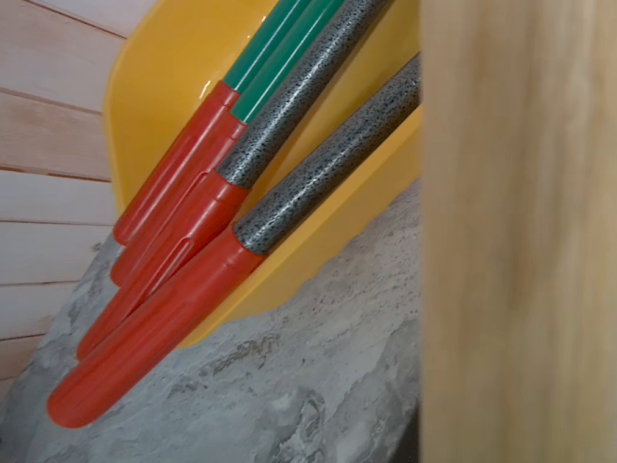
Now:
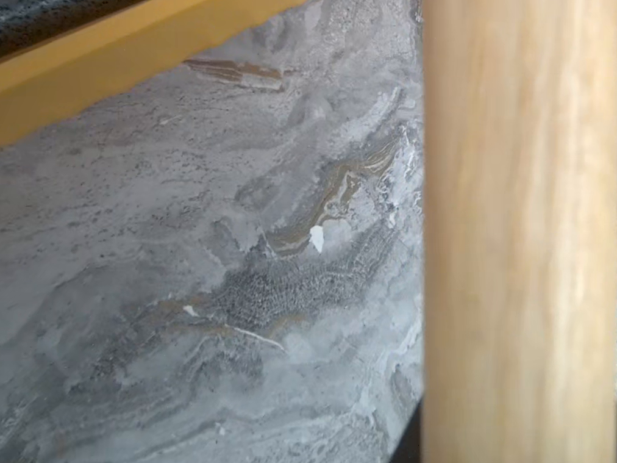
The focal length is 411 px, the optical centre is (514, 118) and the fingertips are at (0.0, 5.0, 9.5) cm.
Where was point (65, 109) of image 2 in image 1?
[380, 206]
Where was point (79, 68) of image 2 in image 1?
[375, 181]
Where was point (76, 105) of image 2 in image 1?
[385, 202]
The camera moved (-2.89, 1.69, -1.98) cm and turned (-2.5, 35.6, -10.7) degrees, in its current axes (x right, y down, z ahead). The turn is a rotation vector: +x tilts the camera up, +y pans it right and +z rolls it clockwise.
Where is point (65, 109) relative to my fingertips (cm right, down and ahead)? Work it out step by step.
Match in image 1: (380, 206)
Lens distortion: small
Without the rotation = (380, 206) rotated by (2.5, -35.6, 10.7) degrees = (-66, 159)
Parallax in x = -66 - 65 = -131 px
Pixels from centre = -66 - 514 = -580 px
Depth = (focal length * move right - pixels from centre * move ahead) / parallax = (411 * (-2.89) - (-580) * (-1.98)) / (-131) = (-1187.79 - 1148.4) / (-131) = -2336.19 / (-131) = 17.8 cm
Right of the camera = (x - centre x) * depth / focal length = (65 - 514) * 17.8 / 411 = -19.4 cm
Down from the camera = (y - centre y) * depth / focal length = (109 - 118) * 17.8 / 411 = -0.4 cm
Offset = (right, down, depth) - fingertips = (-19.4, -0.4, 17.8) - (0.0, 5.0, 9.5) = (-19.4, -5.4, 8.3) cm
Between the fingers? no
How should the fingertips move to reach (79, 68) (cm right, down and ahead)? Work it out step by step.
Match in image 1: (375, 181)
Lens distortion: small
Without the rotation = (375, 181) rotated by (2.5, -35.6, 10.7) degrees = (-71, 118)
Parallax in x = -71 - 79 = -150 px
Pixels from centre = -71 - 514 = -585 px
Depth = (focal length * move right - pixels from centre * move ahead) / parallax = (411 * (-2.89) - (-585) * (-1.98)) / (-150) = (-1187.79 - 1158.3) / (-150) = -2346.09 / (-150) = 15.6 cm
Right of the camera = (x - centre x) * depth / focal length = (79 - 514) * 15.6 / 411 = -16.5 cm
Down from the camera = (y - centre y) * depth / focal length = (68 - 118) * 15.6 / 411 = -1.9 cm
Offset = (right, down, depth) - fingertips = (-16.5, -1.9, 15.6) - (0.0, 5.0, 9.5) = (-16.5, -6.9, 6.1) cm
Between the fingers? no
